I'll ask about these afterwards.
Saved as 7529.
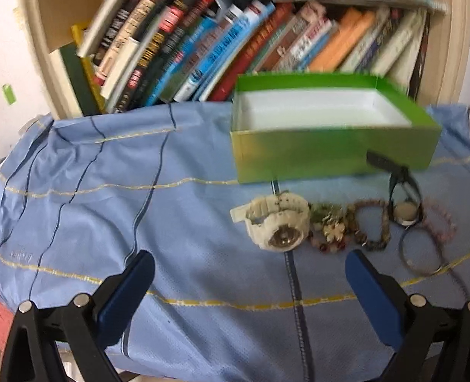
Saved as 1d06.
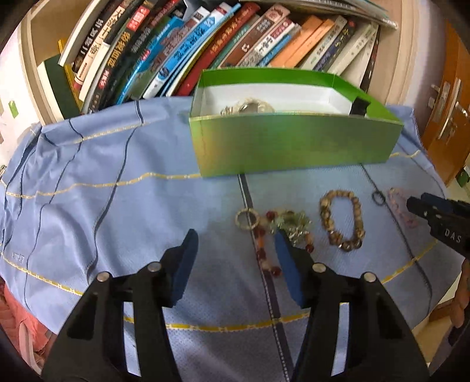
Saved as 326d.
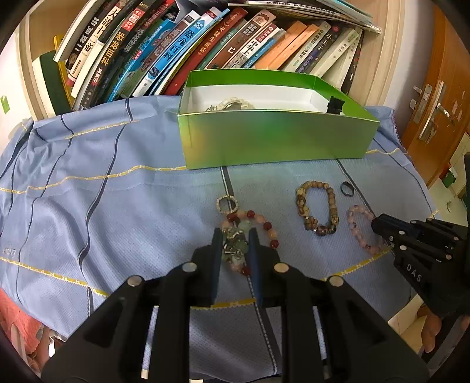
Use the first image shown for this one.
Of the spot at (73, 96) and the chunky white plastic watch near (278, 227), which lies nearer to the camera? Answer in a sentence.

Weighing the spot at (73, 96) against the chunky white plastic watch near (278, 227) for camera distance, the nearer is the chunky white plastic watch near (278, 227).

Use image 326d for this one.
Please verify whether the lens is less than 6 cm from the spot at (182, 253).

no

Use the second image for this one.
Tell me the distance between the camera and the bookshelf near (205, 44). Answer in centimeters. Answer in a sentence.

The bookshelf near (205, 44) appears at a camera distance of 24.2 cm.

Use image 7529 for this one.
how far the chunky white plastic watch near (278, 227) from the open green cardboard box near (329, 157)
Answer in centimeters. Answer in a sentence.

The chunky white plastic watch near (278, 227) and the open green cardboard box near (329, 157) sit about 11.3 cm from each other.

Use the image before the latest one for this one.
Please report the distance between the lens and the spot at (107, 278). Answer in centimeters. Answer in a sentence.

The range from the camera to the spot at (107, 278) is 6.0 cm.

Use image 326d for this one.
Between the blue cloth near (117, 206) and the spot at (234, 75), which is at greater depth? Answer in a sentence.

Of the blue cloth near (117, 206) and the spot at (234, 75), the one sitting further away is the spot at (234, 75).

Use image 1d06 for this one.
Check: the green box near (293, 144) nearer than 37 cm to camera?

yes

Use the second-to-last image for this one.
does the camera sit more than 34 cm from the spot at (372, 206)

no

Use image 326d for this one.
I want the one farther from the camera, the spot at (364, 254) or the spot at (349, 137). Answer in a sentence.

Looking at the spot at (364, 254) and the spot at (349, 137), the one further back is the spot at (349, 137).

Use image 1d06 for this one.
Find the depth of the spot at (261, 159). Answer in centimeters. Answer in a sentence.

The depth at the spot at (261, 159) is 18.5 cm.

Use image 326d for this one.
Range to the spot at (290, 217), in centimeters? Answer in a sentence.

The spot at (290, 217) lies at roughly 17.6 cm from the camera.

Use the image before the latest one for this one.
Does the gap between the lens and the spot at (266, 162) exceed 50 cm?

no

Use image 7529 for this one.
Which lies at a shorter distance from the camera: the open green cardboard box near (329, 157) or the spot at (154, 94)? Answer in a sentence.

Between the open green cardboard box near (329, 157) and the spot at (154, 94), the one that comes first in depth is the open green cardboard box near (329, 157).

